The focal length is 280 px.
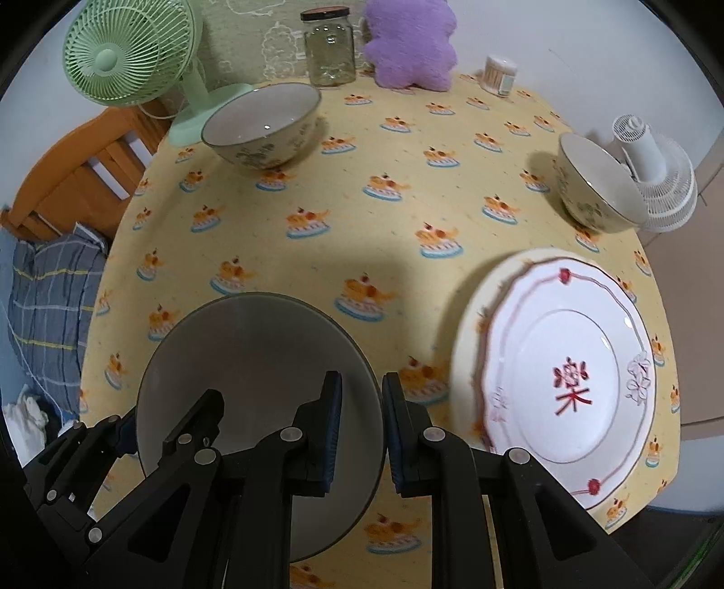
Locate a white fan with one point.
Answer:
(656, 181)

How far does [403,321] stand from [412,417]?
122mm

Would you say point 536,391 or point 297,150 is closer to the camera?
point 536,391

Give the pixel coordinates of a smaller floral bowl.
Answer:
(593, 190)

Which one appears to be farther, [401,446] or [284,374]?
[284,374]

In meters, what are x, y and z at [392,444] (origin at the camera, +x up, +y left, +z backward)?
(-0.041, -0.010, -0.078)

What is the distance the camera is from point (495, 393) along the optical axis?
0.135 metres

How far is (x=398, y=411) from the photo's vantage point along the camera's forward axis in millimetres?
87

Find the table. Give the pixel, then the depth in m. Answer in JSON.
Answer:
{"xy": [260, 204], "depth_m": 0.249}

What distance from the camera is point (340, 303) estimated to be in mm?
210

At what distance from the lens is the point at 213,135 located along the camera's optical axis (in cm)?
21.6

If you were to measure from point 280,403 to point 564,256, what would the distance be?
0.725ft

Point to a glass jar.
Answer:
(328,48)

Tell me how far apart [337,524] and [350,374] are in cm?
6.3

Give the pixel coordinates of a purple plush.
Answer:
(407,45)

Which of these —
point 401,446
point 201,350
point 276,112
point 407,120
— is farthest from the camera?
point 407,120

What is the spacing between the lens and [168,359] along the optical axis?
0.388 ft

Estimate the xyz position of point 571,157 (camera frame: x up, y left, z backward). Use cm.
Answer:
(14.4, -19.9, -17.6)

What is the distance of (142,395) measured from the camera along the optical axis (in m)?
0.106

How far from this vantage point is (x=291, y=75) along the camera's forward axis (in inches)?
14.35

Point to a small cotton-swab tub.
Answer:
(500, 75)

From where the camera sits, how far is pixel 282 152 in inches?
8.79

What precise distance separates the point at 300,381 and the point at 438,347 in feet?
0.357
